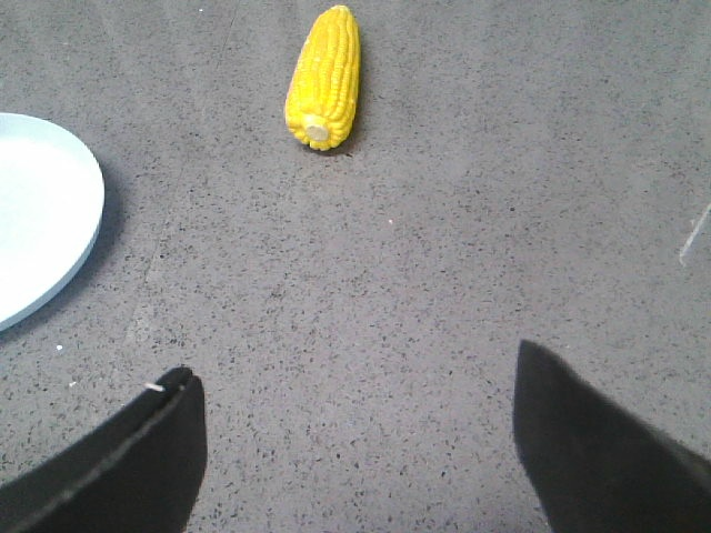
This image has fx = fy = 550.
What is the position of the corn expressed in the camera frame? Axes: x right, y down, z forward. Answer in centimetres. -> (-2.3, -10.3, 38.8)
